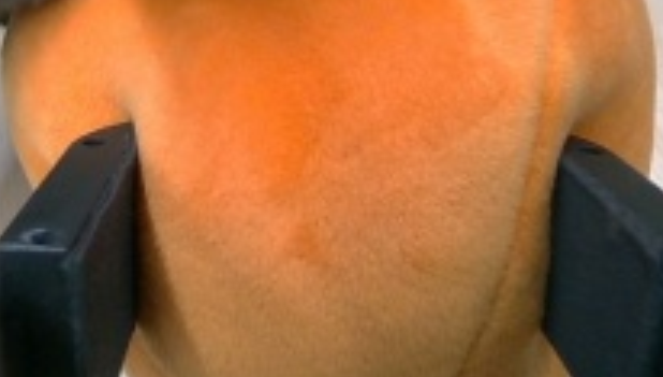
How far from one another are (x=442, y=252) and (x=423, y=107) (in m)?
0.02

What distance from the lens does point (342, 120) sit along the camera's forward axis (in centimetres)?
8.3

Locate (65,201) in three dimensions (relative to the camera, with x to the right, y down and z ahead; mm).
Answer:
(-29, 1, 73)

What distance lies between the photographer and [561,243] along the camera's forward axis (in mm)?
86

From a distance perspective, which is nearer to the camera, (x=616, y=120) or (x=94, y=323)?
(x=94, y=323)

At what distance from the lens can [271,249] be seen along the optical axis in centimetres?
8.1

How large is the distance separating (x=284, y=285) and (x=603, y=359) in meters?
0.04

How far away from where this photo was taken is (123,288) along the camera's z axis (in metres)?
0.08

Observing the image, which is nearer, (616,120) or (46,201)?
(46,201)

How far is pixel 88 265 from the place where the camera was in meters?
0.07

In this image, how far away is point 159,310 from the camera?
0.287 feet

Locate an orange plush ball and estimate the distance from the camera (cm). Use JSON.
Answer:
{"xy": [339, 169], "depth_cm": 8.2}

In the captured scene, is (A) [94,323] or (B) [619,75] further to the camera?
(B) [619,75]

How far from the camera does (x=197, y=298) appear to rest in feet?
0.28

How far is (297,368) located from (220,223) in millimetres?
19

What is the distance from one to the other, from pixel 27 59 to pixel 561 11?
76mm

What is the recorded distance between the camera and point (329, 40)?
0.09 metres

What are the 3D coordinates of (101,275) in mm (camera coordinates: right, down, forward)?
(-24, 9, 73)
